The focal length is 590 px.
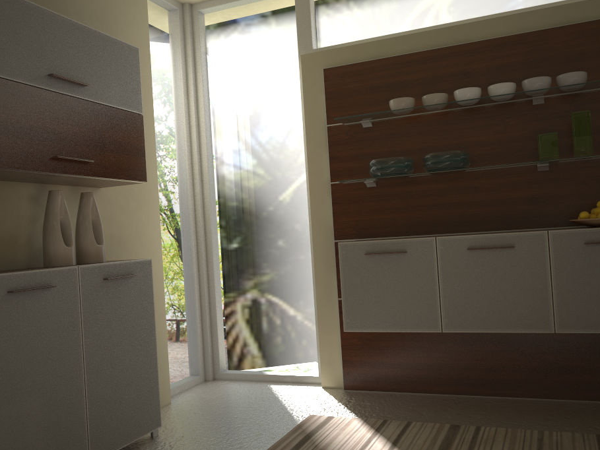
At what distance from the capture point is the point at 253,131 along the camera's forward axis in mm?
4503

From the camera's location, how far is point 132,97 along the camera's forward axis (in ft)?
10.9

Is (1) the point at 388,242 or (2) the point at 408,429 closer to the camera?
(2) the point at 408,429

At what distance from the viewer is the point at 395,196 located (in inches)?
154

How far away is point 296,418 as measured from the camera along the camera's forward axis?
351cm

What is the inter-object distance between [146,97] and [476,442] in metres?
2.95

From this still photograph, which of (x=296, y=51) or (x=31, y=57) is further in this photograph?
(x=296, y=51)

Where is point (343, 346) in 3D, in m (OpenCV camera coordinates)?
(0.30, 0.85, 4.07)

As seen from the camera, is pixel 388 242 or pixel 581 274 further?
pixel 388 242

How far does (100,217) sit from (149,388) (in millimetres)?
995

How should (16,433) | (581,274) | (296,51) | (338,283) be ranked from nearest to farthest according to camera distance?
(16,433) → (581,274) → (338,283) → (296,51)

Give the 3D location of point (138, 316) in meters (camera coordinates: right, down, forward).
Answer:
(-0.89, 0.51, 3.24)

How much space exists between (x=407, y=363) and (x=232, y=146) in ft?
6.87

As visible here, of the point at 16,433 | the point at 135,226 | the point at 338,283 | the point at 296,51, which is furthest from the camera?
the point at 296,51

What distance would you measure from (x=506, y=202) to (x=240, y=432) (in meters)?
2.12

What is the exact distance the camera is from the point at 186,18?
4649mm

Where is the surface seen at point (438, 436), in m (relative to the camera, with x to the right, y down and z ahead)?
(0.72, 1.10, 3.05)

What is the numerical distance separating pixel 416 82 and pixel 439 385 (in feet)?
6.55

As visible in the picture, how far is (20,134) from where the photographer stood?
2.57 metres

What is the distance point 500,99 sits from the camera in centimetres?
352

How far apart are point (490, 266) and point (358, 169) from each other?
1.14m

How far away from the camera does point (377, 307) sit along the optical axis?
143 inches

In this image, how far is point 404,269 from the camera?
355 cm
